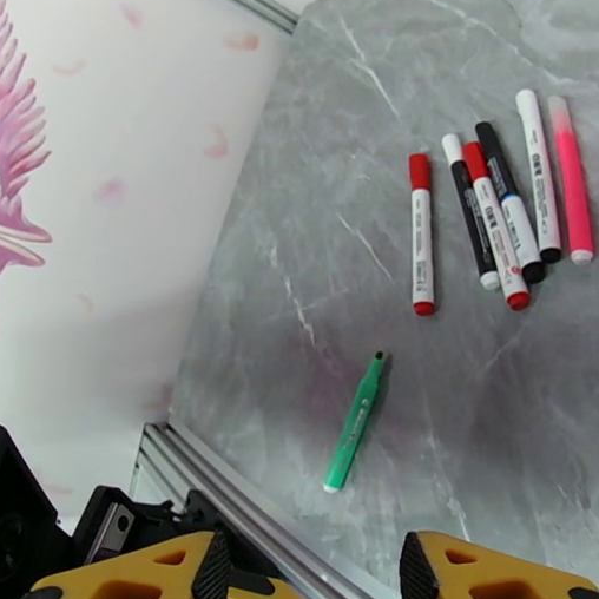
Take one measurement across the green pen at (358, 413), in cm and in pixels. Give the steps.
Real size: about 12.4 cm
Edges: (329, 492), (382, 351)
Apparent size = sqrt((382 - 329)^2 + (492 - 351)^2) = 151 px
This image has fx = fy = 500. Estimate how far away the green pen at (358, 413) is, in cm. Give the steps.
Depth = focal length * real size / apparent size = 500 * 12.4 / 151 = 41.1 cm
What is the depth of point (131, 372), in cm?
72.5
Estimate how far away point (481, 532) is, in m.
0.288
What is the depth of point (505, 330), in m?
0.322
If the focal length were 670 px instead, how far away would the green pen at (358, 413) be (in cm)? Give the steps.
Depth = focal length * real size / apparent size = 670 * 12.4 / 151 = 55.0 cm
